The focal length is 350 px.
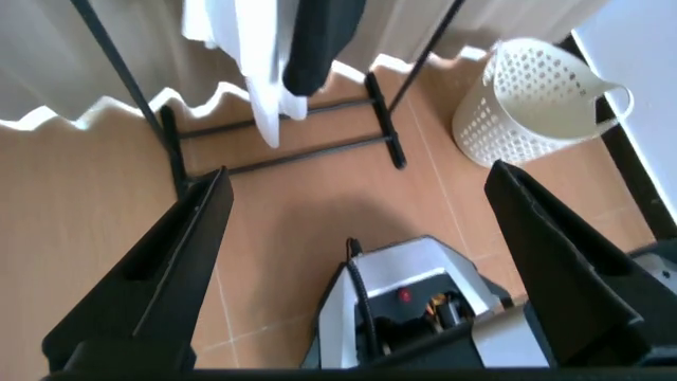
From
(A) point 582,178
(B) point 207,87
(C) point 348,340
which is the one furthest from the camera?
(A) point 582,178

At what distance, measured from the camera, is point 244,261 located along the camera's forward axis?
41.15 inches

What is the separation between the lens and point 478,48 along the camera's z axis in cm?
143.4

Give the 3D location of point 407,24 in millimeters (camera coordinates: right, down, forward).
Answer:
(242, -564, 1175)

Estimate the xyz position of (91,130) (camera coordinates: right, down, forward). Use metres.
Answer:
(-0.818, -0.196, 1.136)

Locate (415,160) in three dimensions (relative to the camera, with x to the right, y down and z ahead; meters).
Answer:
(0.285, -0.107, 1.257)

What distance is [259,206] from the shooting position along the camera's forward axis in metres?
1.117

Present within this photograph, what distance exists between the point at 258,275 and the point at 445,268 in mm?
541

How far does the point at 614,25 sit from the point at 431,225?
106.9 cm

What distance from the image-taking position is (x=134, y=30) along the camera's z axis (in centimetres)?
85.2

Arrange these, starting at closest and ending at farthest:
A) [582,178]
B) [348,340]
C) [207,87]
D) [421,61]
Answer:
[348,340]
[421,61]
[207,87]
[582,178]

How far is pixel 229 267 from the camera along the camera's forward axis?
40.65 inches

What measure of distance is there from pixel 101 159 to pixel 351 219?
0.840m

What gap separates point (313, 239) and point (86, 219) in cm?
69.5

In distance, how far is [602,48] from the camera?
137.2 cm

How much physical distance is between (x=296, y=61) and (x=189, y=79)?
0.716m

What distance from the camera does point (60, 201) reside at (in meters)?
1.042

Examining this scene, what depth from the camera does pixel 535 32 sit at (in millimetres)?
1436

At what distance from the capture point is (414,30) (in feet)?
3.909

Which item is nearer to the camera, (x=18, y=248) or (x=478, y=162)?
(x=18, y=248)

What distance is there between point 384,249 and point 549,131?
827 mm

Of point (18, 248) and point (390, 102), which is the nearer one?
point (18, 248)

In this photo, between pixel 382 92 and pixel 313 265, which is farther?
pixel 382 92
